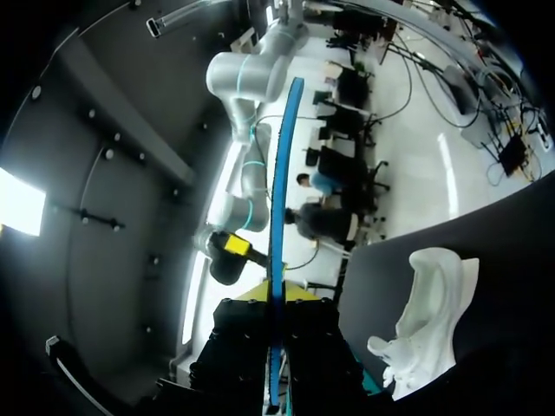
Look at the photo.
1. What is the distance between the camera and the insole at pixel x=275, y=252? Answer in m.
0.10 m.
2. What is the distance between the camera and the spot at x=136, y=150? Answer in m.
1.70 m.
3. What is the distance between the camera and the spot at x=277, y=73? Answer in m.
0.30 m.
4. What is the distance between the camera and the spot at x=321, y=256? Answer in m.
3.08 m.
